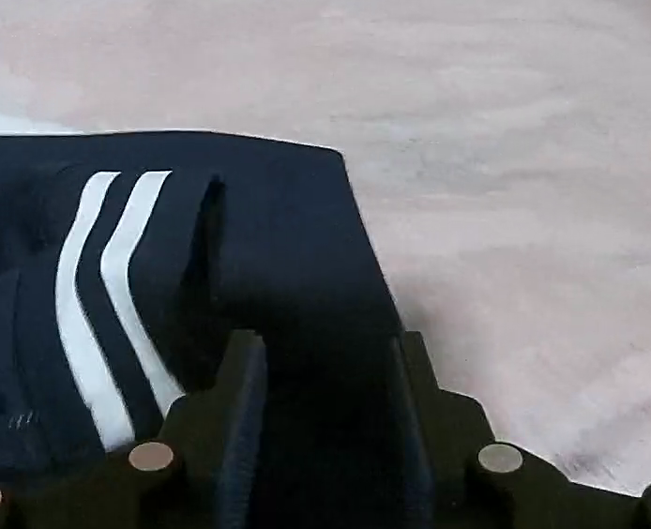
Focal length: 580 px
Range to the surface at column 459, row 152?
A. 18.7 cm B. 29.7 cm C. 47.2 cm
B
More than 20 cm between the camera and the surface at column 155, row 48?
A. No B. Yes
B
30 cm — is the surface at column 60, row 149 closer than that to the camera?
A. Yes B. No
A
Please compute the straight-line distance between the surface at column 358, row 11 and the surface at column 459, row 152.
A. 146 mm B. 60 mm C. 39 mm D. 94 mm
A
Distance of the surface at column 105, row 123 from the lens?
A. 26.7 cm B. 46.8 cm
A
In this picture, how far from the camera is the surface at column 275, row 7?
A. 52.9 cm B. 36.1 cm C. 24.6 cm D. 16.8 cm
B
